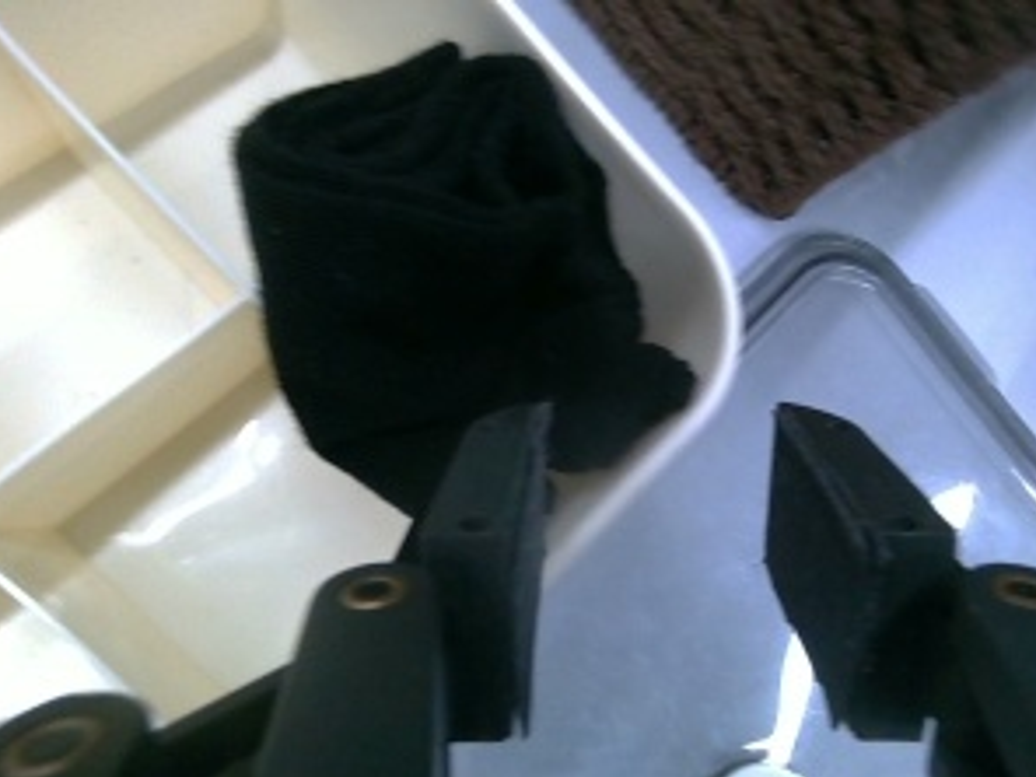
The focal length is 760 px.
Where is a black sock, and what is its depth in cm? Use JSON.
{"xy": [439, 299], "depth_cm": 11.2}
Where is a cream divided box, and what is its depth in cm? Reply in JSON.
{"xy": [71, 299], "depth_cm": 16.2}
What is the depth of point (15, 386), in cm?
15.7
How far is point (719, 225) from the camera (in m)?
0.222
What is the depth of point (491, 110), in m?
0.117
